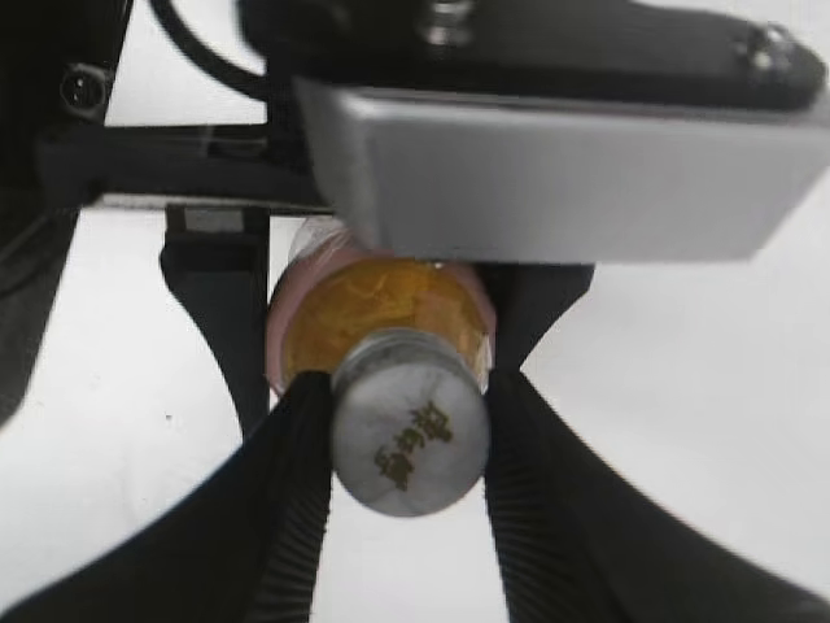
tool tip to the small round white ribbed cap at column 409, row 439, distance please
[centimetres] 1 centimetre.
